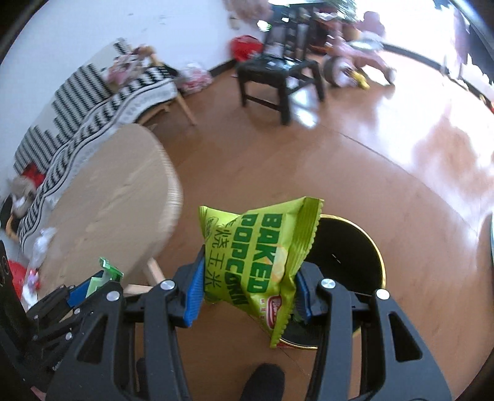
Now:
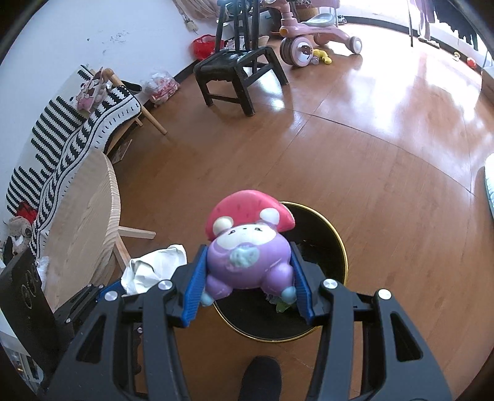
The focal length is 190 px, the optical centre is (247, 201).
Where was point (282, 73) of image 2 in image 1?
[322, 89]
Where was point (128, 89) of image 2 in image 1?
[167, 72]
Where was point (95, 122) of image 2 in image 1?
[126, 97]
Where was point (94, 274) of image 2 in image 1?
[133, 265]
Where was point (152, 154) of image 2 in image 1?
[177, 143]
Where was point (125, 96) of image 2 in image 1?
[162, 78]
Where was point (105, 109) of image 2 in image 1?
[139, 86]
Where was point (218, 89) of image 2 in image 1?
[253, 91]
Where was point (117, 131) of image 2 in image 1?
[147, 112]
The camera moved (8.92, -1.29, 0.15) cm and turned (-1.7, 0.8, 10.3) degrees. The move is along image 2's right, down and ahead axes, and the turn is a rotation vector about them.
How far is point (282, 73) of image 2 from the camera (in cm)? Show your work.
Same point in image 1: (322, 89)
Lens distortion: too large to triangulate
Depth by eye ≈ 86.4 cm
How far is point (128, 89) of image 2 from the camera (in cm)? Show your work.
Same point in image 1: (167, 72)
Lens distortion: too large to triangulate
Depth by eye ≈ 80.0 cm
